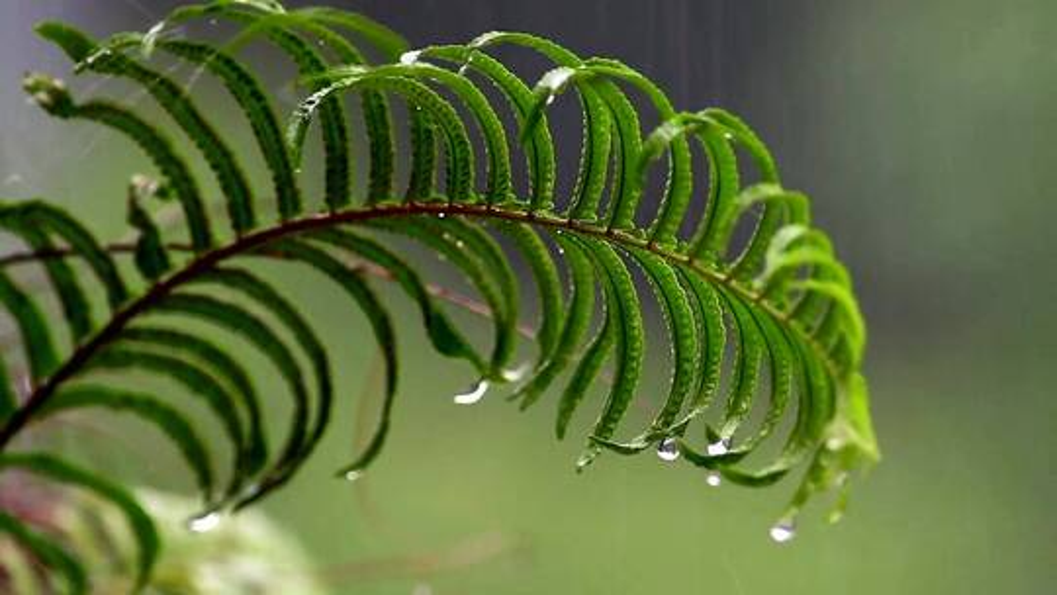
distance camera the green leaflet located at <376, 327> 42.1cm, roughly.
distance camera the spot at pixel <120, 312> 42.0cm, roughly.
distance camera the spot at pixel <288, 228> 41.3cm, roughly.
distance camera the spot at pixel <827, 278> 38.5cm, roughly.
